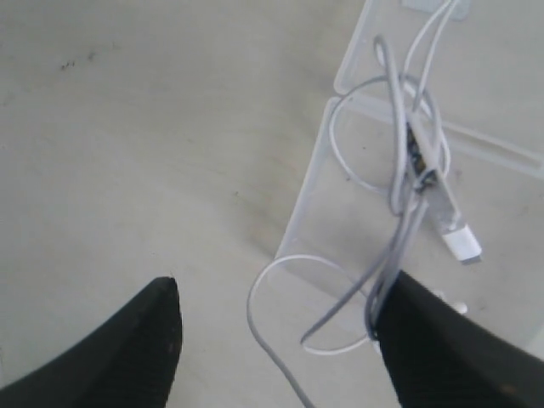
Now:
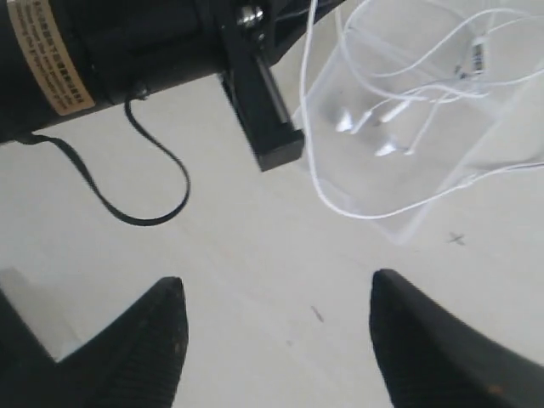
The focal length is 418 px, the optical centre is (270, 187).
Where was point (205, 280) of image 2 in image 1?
out of view
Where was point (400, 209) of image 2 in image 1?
hidden
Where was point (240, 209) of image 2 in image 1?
[255, 348]
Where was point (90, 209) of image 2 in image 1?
hidden
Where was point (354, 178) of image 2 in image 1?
hidden
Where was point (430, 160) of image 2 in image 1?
[523, 271]
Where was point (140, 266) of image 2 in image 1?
out of view
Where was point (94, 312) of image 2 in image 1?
out of view
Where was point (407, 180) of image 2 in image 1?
[491, 305]
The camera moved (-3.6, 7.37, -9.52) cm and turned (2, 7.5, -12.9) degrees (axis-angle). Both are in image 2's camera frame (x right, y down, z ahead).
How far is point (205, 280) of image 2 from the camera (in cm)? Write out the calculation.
Match in image 1: out of view, so can't triangulate
Depth ≈ 33.9 cm
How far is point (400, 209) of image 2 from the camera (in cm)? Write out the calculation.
Match in image 1: hidden, so can't triangulate
Depth ≈ 27.4 cm
